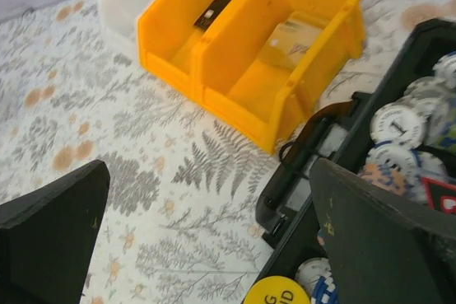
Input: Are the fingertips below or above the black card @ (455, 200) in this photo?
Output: above
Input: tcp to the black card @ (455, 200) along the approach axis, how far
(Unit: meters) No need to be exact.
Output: about 0.03 meters
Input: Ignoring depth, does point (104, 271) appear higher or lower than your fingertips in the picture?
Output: lower
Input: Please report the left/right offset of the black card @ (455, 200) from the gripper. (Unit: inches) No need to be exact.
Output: 6 inches right
